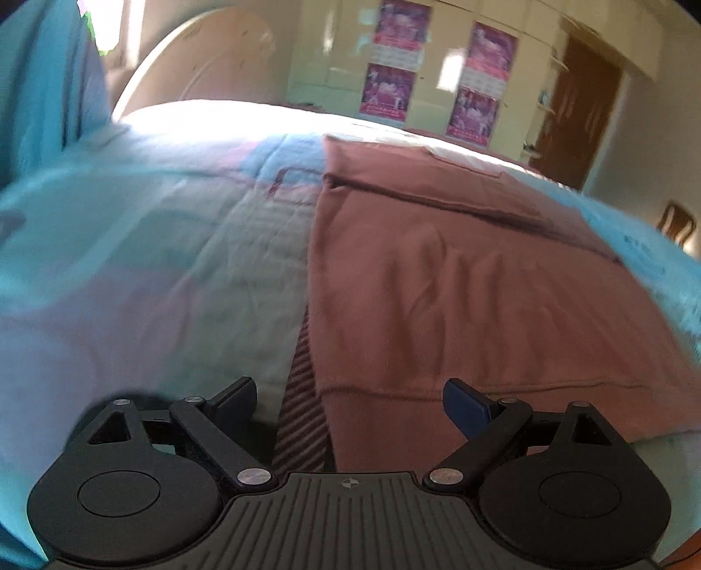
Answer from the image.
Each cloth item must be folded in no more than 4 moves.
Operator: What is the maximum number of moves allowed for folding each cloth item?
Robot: Each cloth item may be folded in at most 4 moves.
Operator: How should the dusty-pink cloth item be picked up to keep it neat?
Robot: Pinch it gently by an edge and lift slowly so it does not bunch up or drag.
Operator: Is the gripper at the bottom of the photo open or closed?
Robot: The gripper is open, with its two fingers spread apart.
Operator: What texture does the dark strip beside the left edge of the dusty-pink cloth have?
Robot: It has a ribbed texture with parallel ridges.
Operator: Range to the brown door seen at (583, 114)?
Robot: 7.8 feet
Operator: Looking at this photo, what's the depth of the curved headboard seen at (210, 66)?
Robot: 3.1 feet
Operator: What is the depth value of the point at (341, 114)?
Robot: 7.9 feet
